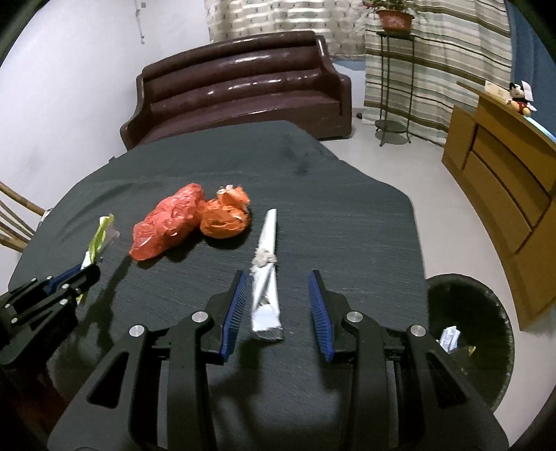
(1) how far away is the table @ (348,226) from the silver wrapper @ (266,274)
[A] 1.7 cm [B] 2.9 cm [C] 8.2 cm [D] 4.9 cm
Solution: C
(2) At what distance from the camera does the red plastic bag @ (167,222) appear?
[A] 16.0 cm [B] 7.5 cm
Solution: A
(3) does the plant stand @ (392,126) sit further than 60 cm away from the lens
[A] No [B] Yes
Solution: B
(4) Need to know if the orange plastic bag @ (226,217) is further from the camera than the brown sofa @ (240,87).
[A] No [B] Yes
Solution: A
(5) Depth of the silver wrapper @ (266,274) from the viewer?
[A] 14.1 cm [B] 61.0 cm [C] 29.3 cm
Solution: A
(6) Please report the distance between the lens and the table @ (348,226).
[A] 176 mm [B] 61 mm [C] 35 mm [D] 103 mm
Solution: A
